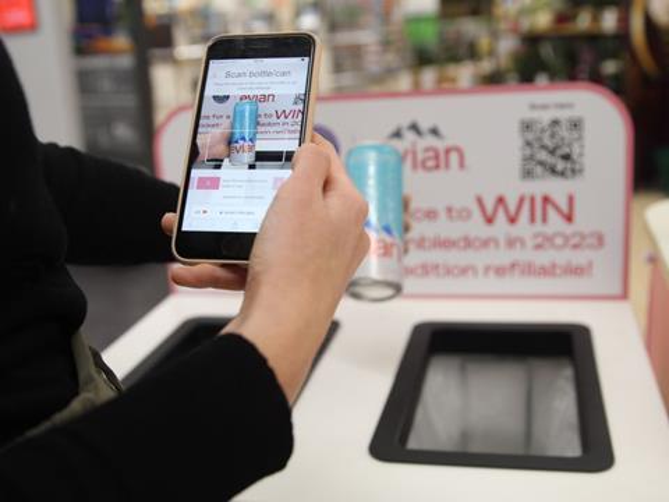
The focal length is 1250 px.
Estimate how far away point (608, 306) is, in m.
1.212
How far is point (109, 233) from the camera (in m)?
0.919
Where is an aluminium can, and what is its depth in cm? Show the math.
Pixel: (379, 219)
Edge pixels: (377, 142), (381, 299)
Apparent size = √((381 − 377)² + (299 − 142)²) = 157 px
Physical size ≈ 13.7 cm
Depth = focal length × physical size / apparent size = 1250 × 13.7 / 157 = 109.1 cm
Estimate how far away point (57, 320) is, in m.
0.714
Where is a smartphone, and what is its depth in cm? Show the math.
Pixel: (244, 141)
Edge pixels: (202, 261), (278, 35)
Apparent size = √((278 − 202)² + (261 − 35)²) = 238 px
Physical size ≈ 16.0 cm
Depth = focal length × physical size / apparent size = 1250 × 16.0 / 238 = 84.0 cm
